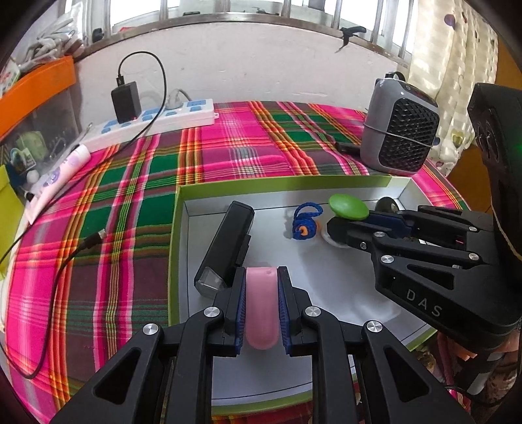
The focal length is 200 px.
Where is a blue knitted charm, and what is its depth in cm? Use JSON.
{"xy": [305, 225], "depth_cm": 14.5}
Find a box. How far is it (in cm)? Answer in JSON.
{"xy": [178, 261], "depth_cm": 11.4}
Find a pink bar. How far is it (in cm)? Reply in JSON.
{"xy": [261, 310], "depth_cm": 9.7}
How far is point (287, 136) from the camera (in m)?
0.273
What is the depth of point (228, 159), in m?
0.221
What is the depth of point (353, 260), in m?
0.148
